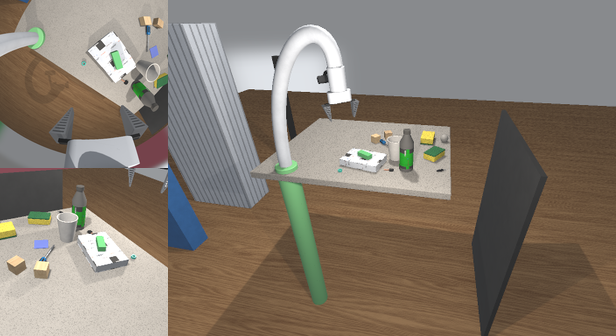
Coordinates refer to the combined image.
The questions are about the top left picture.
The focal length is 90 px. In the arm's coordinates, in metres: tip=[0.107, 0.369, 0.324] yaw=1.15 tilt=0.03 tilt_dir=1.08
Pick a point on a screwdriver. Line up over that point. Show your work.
Screwdriver: pixel (148, 33)
Where the gripper would land: (91, 68)
Gap right in the image: about 0.244 m
Gap up in the image: about 0.159 m
Image right, in the arm's axes = (cos(yaw), sin(yaw)) = (cos(1.15), sin(1.15)) = (0.408, 0.913)
Image up, in the arm's axes = (-sin(yaw), cos(yaw)) = (-0.913, 0.408)
Move = gap right * image right + gap up * image up = 0.244 * (0.408, 0.913) + 0.159 * (-0.913, 0.408) = (-0.046, 0.288) m
New position = tip + move = (0.107, 0.369) + (-0.046, 0.288) = (0.061, 0.657) m
Distance to move = sqrt((-0.046)^2 + 0.288^2) = 0.292 m
Lined up before the move (within 0.02 m)? 0.292 >= 0.02, so no
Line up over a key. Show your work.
Key: pixel (125, 82)
Where the gripper would land: (91, 68)
Gap right in the image: about 0.156 m
Gap up in the image: about -0.069 m
Image right, in the arm's axes = (cos(yaw), sin(yaw)) = (cos(1.15), sin(1.15)) = (0.408, 0.913)
Image up, in the arm's axes = (-sin(yaw), cos(yaw)) = (-0.913, 0.408)
Move = gap right * image right + gap up * image up = 0.156 * (0.408, 0.913) + (-0.069) * (-0.913, 0.408) = (0.127, 0.114) m
New position = tip + move = (0.107, 0.369) + (0.127, 0.114) = (0.234, 0.483) m
Distance to move = sqrt(0.127^2 + 0.114^2) = 0.171 m
Lined up before the move (within 0.02 m)? 0.171 >= 0.02, so no
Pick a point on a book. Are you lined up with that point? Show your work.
Book: pixel (106, 58)
Where the gripper would land: (91, 68)
Gap right in the image: about 0.056 m
Gap up in the image: about 0.046 m
Image right, in the arm's axes = (cos(yaw), sin(yaw)) = (cos(1.15), sin(1.15)) = (0.408, 0.913)
Image up, in the arm's axes = (-sin(yaw), cos(yaw)) = (-0.913, 0.408)
Move = gap right * image right + gap up * image up = 0.056 * (0.408, 0.913) + 0.046 * (-0.913, 0.408) = (-0.019, 0.070) m
New position = tip + move = (0.107, 0.369) + (-0.019, 0.070) = (0.088, 0.439) m
Distance to move = sqrt((-0.019)^2 + 0.070^2) = 0.073 m
Lined up (within 0.02 m)? 0.073 >= 0.02, so no
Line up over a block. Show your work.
Block: pixel (116, 60)
Where the gripper would land: (91, 68)
Gap right in the image: about 0.089 m
Gap up in the image: about 0.043 m
Image right, in the arm's axes = (cos(yaw), sin(yaw)) = (cos(1.15), sin(1.15)) = (0.408, 0.913)
Image up, in the arm's axes = (-sin(yaw), cos(yaw)) = (-0.913, 0.408)
Move = gap right * image right + gap up * image up = 0.089 * (0.408, 0.913) + 0.043 * (-0.913, 0.408) = (-0.003, 0.099) m
New position = tip + move = (0.107, 0.369) + (-0.003, 0.099) = (0.104, 0.468) m
Distance to move = sqrt((-0.003)^2 + 0.099^2) = 0.099 m
Lined up before the move (within 0.02 m)? 0.099 >= 0.02, so no
